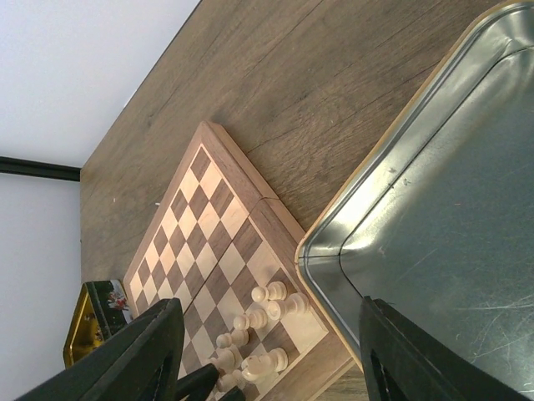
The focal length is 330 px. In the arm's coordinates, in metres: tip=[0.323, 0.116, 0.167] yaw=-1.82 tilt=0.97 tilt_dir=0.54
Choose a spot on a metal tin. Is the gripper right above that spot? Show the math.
Metal tin: at (427, 231)
Spot straight below the gripper: (448, 288)
Offset right in the picture ≈ -0.008 m
Offset up in the picture ≈ 0.035 m
Picture right, in the arm's axes = (cos(yaw), sin(yaw)) = (cos(-1.82), sin(-1.82)) = (-0.247, -0.969)
Picture up, in the arm's axes = (-sin(yaw), cos(yaw)) = (0.969, -0.247)
Move = offset right × picture right + offset up × picture up = -0.008 × (-0.247, -0.969) + 0.035 × (0.969, -0.247) = (0.036, -0.001) m
Target = tip + move = (0.323, 0.116) + (0.036, -0.001) = (0.359, 0.115) m
Length of the move = √(0.036² + (-0.001)²) = 0.036 m
Lined up (within 0.02 m)? 0.036 ≥ 0.02, so no
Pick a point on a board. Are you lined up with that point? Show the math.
Board: at (212, 246)
Spot straight below the gripper: (448, 288)
Offset right in the picture ≈ -0.211 m
Offset up in the picture ≈ 0.032 m
Picture right, in the arm's axes = (cos(yaw), sin(yaw)) = (cos(-1.82), sin(-1.82)) = (-0.247, -0.969)
Picture up, in the arm's axes = (-sin(yaw), cos(yaw)) = (0.969, -0.247)
Move = offset right × picture right + offset up × picture up = -0.211 × (-0.247, -0.969) + 0.032 × (0.969, -0.247) = (0.083, 0.197) m
Target = tip + move = (0.323, 0.116) + (0.083, 0.197) = (0.406, 0.313) m
Length of the move = √(0.083² + 0.197²) = 0.214 m
Lined up (within 0.02 m)? 0.214 ≥ 0.02, so no
